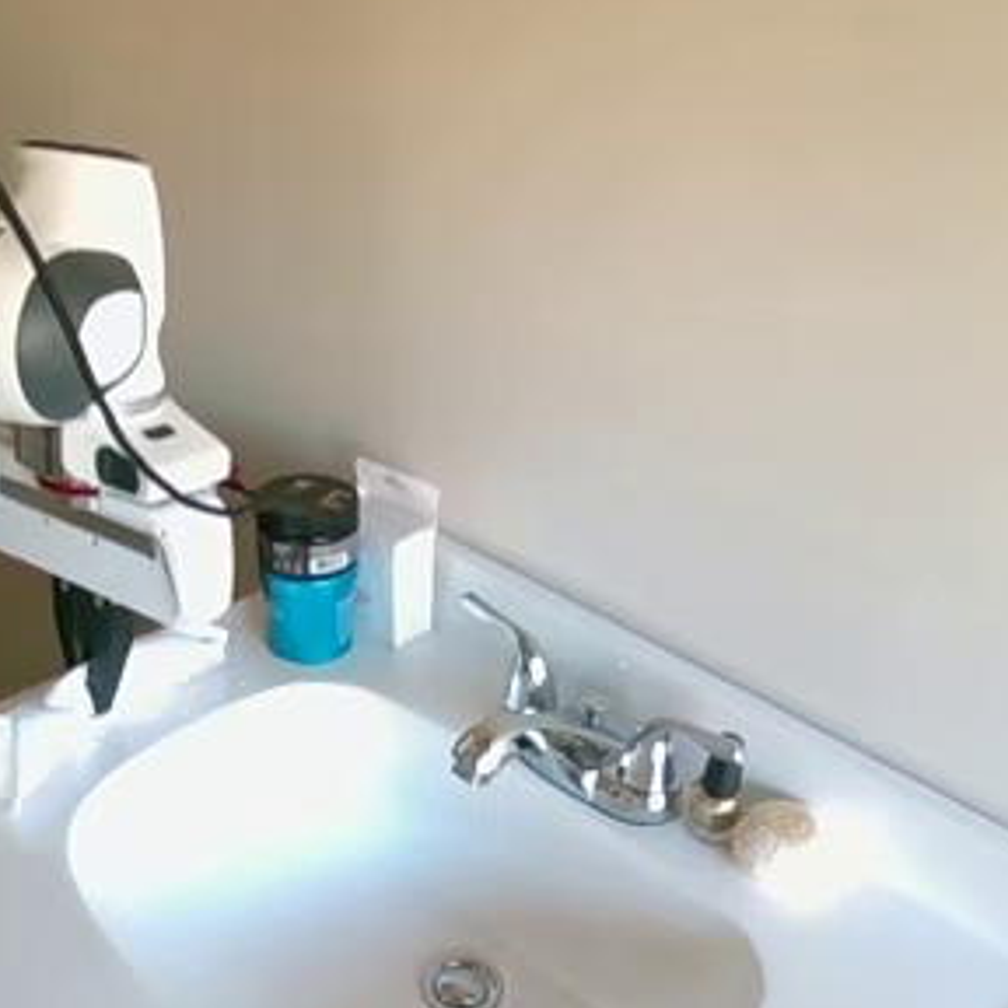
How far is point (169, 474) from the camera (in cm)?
75.7
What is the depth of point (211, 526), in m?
0.79
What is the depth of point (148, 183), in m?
0.74
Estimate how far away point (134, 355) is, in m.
0.72
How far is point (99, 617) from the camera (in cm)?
85.1
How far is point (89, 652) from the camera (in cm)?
87.0
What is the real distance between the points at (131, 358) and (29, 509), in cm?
16.7
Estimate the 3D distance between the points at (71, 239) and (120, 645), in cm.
27.1
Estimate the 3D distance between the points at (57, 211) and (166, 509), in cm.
16.4
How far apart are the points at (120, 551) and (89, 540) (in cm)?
2.7
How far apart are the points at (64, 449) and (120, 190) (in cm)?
14.2
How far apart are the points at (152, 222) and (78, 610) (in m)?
0.24
